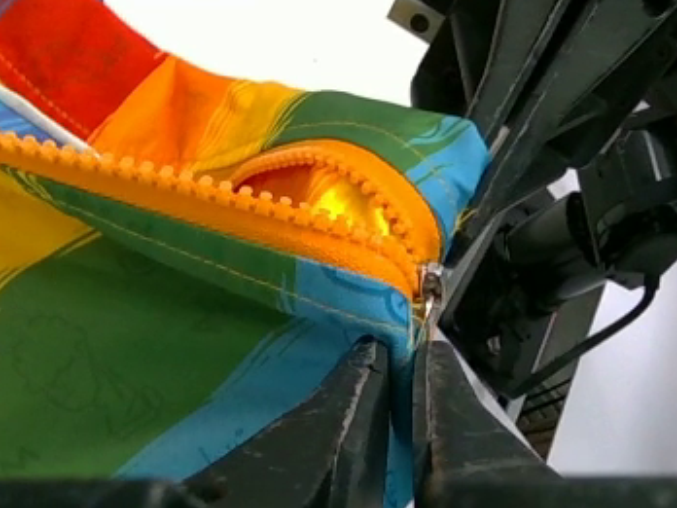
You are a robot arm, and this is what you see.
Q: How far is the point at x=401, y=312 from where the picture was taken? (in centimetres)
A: approximately 14.3cm
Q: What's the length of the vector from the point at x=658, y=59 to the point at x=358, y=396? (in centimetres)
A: approximately 14.3cm
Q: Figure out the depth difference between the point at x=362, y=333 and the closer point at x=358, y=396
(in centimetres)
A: approximately 3.6cm
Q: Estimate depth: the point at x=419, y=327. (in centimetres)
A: approximately 14.7cm
